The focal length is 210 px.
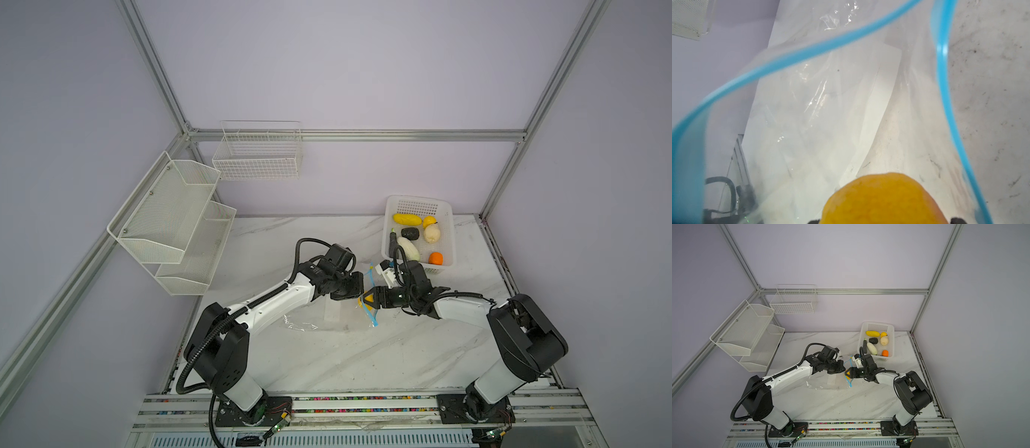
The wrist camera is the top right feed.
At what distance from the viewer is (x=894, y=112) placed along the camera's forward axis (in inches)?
7.49

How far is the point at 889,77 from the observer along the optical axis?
7.95 inches

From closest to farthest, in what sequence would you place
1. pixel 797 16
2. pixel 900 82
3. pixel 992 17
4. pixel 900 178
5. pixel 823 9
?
pixel 900 178 → pixel 992 17 → pixel 900 82 → pixel 823 9 → pixel 797 16

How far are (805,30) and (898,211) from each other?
0.38 meters

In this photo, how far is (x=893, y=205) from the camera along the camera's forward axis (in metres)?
0.07

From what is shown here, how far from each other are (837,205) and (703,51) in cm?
63.8

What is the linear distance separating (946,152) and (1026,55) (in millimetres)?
78

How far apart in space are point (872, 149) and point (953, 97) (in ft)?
0.31

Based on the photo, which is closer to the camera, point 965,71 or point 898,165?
point 965,71

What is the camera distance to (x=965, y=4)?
0.15 meters

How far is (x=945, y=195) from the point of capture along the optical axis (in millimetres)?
140

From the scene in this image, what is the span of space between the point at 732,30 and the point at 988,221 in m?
0.66

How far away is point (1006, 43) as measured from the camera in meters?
0.12

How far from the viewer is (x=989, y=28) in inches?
5.16

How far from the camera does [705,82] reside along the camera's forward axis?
1.986ft

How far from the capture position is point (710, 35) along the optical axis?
1.873 feet

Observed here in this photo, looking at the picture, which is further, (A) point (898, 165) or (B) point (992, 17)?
(A) point (898, 165)

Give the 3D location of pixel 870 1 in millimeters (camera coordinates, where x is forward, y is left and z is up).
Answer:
(247, -26, 125)

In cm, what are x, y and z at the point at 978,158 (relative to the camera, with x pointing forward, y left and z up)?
(12.5, -8.5, -2.9)

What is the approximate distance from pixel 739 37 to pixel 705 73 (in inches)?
4.78

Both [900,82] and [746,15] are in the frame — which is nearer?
[900,82]

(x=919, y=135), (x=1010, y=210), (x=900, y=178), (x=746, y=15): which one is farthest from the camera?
(x=746, y=15)

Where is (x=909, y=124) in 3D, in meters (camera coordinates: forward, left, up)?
(0.174, -0.052, -0.010)
